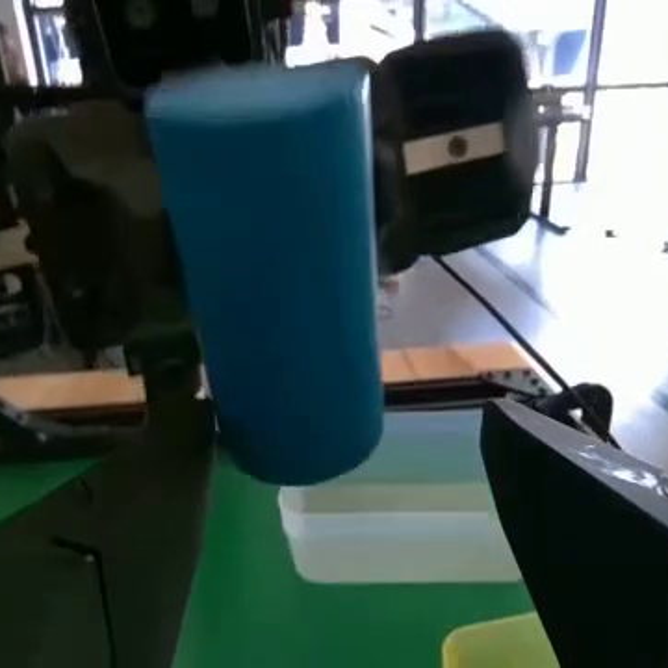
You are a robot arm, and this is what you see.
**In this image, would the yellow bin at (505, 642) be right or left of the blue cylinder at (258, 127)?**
Right.

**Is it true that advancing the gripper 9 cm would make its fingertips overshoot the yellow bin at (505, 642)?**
No.

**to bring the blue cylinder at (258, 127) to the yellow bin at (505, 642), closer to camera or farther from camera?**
Farther.

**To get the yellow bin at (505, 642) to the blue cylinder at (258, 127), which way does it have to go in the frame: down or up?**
Up.

